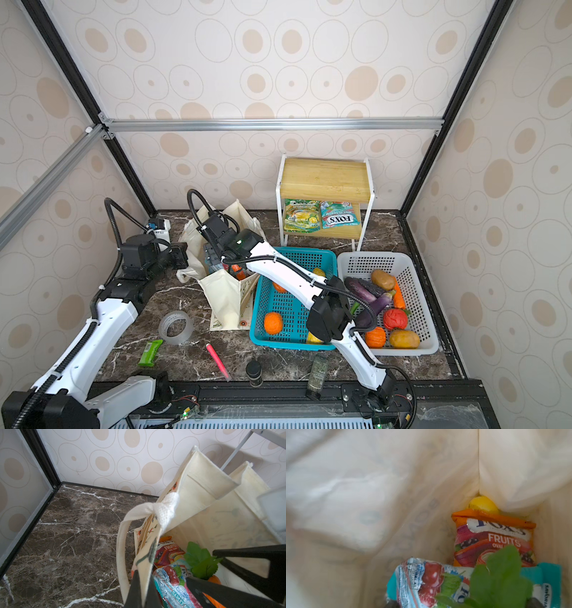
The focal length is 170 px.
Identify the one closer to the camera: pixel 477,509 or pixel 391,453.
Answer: Pixel 391,453
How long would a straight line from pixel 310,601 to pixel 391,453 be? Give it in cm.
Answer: 9.5 cm
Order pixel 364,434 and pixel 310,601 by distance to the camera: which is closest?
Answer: Pixel 364,434
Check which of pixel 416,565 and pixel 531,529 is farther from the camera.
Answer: Pixel 531,529
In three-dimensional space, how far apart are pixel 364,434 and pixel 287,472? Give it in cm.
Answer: 3.2 cm
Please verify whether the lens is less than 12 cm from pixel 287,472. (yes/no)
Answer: Yes
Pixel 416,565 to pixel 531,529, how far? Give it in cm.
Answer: 17.3 cm
